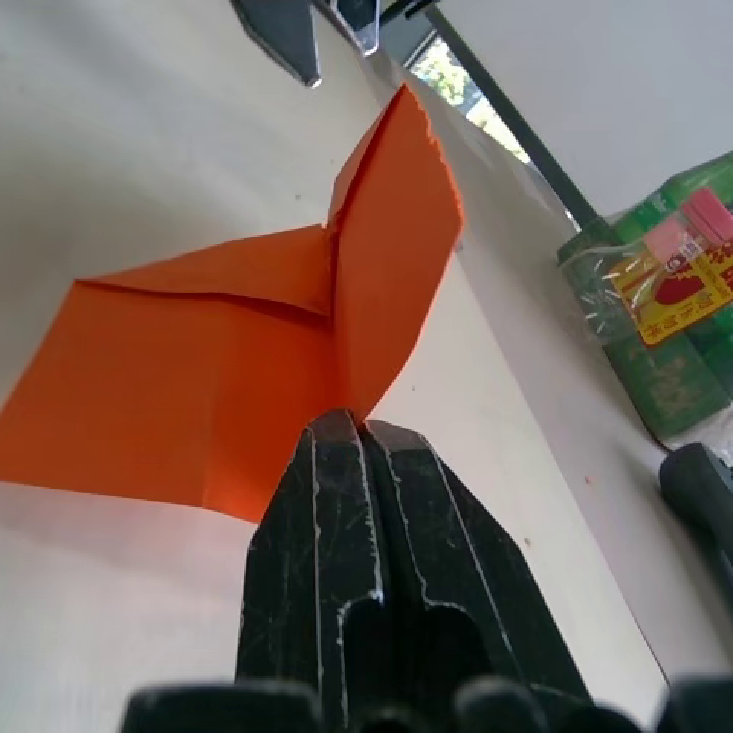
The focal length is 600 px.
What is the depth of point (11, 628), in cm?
9.8
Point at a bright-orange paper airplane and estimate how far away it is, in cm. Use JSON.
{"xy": [223, 321], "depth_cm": 14.9}
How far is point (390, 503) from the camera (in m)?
0.07
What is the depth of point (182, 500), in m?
0.13
